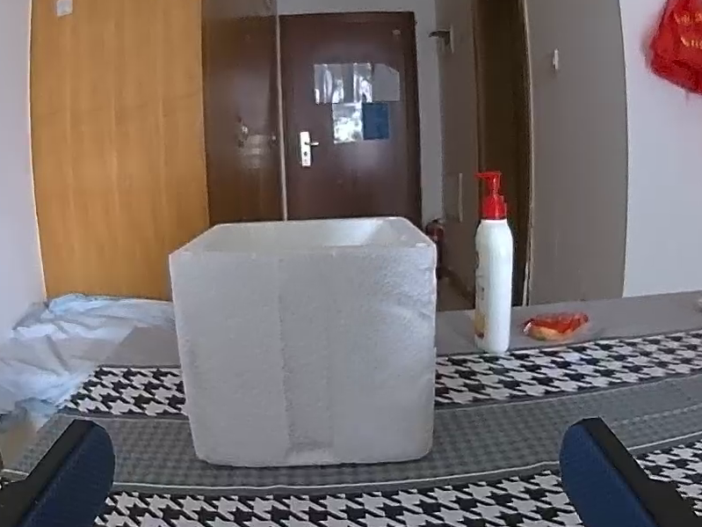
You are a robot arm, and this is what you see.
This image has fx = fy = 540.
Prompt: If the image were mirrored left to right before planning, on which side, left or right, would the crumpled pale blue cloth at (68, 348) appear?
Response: right

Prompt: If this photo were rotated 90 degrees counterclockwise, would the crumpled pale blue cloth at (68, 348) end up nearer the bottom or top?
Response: bottom

